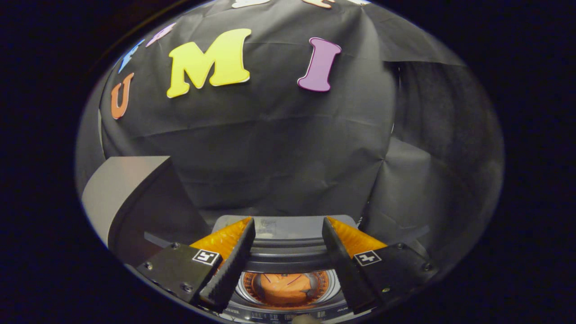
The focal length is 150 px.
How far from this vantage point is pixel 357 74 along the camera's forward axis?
41.0cm

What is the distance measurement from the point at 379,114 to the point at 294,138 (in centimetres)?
37.5

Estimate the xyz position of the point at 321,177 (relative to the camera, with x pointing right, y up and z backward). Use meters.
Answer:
(0.142, -0.073, -0.705)

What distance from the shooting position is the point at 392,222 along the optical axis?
49.7 cm

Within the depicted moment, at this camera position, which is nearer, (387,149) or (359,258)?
(359,258)

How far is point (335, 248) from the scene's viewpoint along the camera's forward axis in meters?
0.091

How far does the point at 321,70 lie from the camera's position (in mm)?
411

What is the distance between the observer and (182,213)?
8.82 inches

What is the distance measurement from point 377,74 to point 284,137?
1.654 ft

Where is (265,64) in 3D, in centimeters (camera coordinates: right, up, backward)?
(-9.0, 38.9, -36.9)

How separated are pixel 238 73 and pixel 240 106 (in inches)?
5.83

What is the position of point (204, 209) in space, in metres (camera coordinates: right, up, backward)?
(-0.582, -0.346, -0.795)

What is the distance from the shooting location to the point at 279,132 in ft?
1.840

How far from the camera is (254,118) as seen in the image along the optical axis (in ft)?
1.645

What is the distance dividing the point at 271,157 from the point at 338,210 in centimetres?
48.5

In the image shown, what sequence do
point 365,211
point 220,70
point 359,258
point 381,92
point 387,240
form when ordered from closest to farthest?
point 359,258, point 220,70, point 381,92, point 387,240, point 365,211

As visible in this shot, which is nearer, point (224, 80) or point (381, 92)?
point (224, 80)

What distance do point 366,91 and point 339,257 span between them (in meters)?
0.598

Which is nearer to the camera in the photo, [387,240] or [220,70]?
[220,70]

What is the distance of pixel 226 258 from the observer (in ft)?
0.219

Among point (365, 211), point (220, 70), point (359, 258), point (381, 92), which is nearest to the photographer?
point (359, 258)

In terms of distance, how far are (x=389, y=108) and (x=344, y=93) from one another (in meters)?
0.202

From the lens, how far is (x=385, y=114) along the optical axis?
1.527 feet
